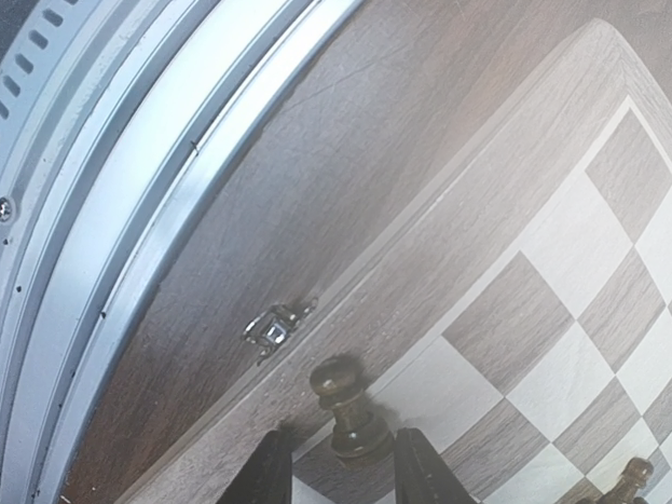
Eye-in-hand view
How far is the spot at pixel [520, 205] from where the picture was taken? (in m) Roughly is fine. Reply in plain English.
Estimated at 0.09 m.
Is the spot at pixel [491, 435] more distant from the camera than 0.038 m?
yes
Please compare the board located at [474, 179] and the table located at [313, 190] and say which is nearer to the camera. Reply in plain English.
Pretty sure it's the board.
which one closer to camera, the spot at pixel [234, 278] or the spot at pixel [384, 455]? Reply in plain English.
The spot at pixel [384, 455] is the nearer one.
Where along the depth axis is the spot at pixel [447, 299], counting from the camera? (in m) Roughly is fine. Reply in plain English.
Approximately 0.09 m.
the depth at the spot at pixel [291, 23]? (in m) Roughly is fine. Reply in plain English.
I'd estimate 0.10 m.
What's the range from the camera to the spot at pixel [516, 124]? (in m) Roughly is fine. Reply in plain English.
0.08 m, roughly.
